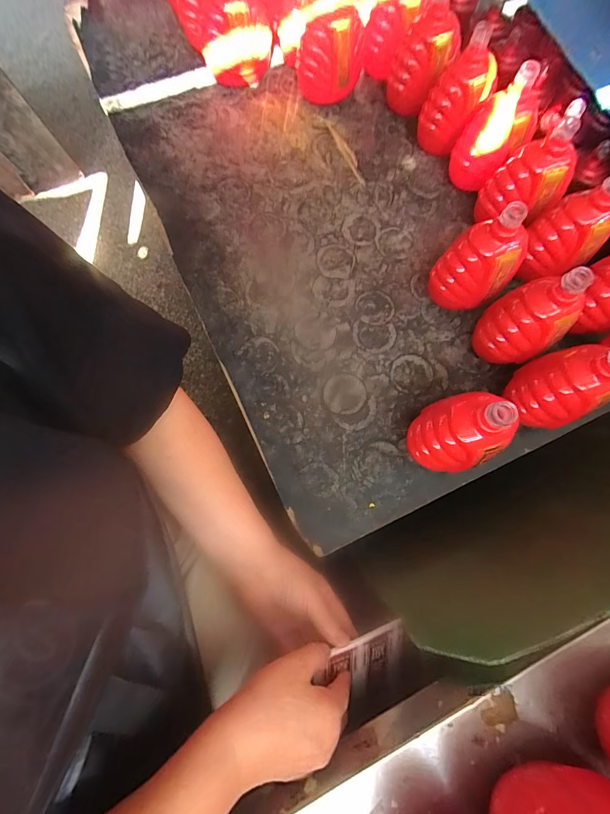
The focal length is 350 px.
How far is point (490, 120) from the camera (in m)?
0.506
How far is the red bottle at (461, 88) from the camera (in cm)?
56.7
